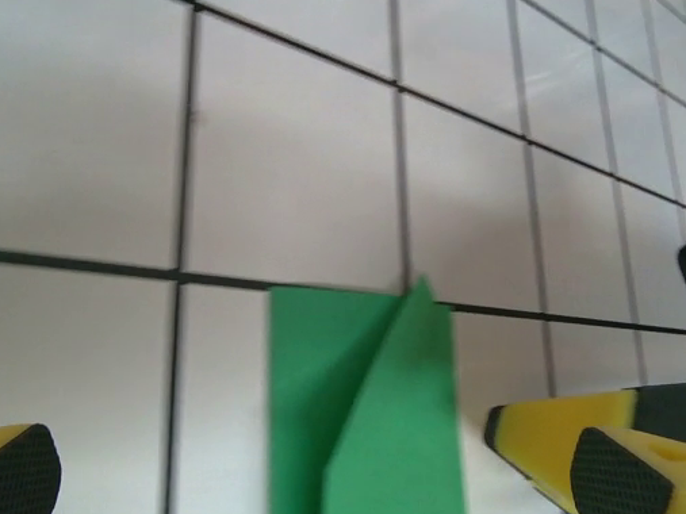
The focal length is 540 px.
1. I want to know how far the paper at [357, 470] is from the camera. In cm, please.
It's roughly 19.4 centimetres from the lens.
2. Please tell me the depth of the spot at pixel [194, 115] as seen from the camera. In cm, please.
Roughly 18.0 centimetres from the viewpoint.
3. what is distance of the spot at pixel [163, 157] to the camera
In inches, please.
Its depth is about 6.7 inches.
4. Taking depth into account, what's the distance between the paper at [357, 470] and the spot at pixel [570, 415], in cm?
It's about 7.9 centimetres.
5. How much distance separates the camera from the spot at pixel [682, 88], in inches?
The camera is 19.2 inches from the spot at pixel [682, 88].
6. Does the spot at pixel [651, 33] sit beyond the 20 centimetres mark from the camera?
Yes.
